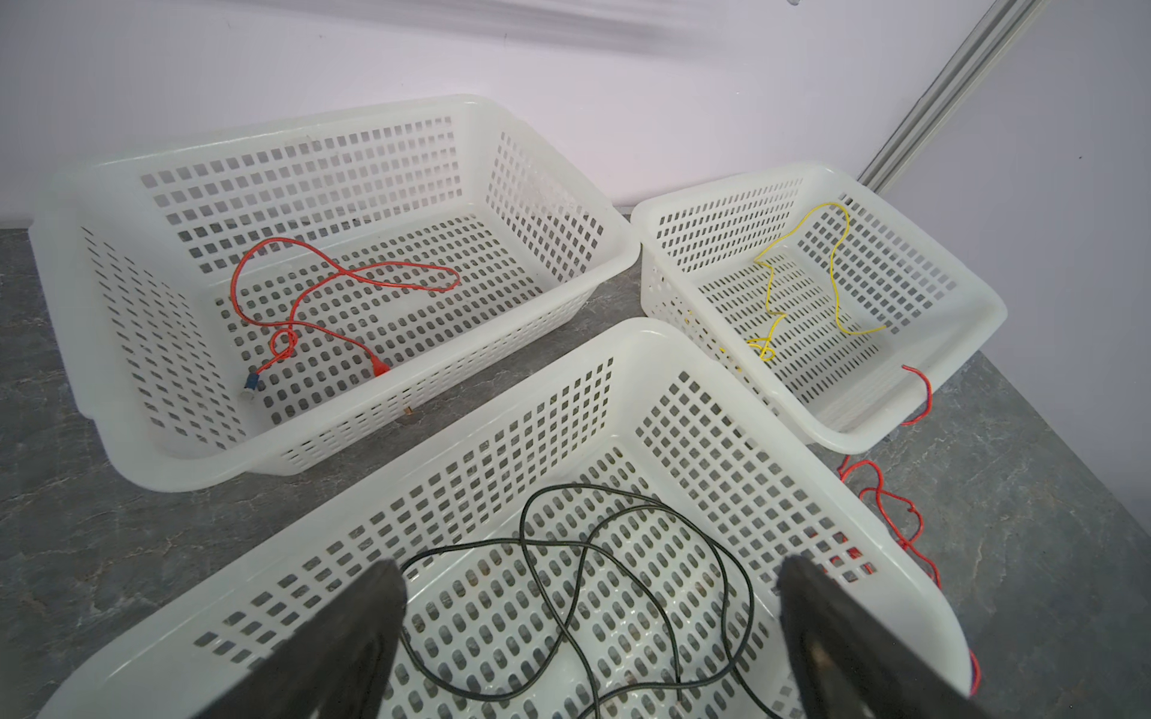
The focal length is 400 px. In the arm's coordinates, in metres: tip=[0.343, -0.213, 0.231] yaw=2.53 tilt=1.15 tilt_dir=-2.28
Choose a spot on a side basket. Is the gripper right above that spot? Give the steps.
Side basket: at (837, 385)
Spot straight below the gripper: (508, 657)
Gap right in the image ≈ 0.334 m
Gap up in the image ≈ 0.229 m
Image right, in the arm's axes = (cos(yaw), sin(yaw)) = (cos(2.53), sin(2.53)) = (-0.819, 0.574)
Image up, in the arm's axes = (-sin(yaw), cos(yaw)) = (-0.574, -0.819)
Move = gap right * image right + gap up * image up = 0.334 * (-0.819, 0.574) + 0.229 * (-0.574, -0.819) = (-0.405, 0.004) m
New position = tip + move = (0.343, -0.213) + (-0.405, 0.004) = (-0.062, -0.209) m
Length of the move = sqrt((-0.405)^2 + 0.004^2) = 0.405 m
Lined up (within 0.02 m)? 0.405 >= 0.02, so no
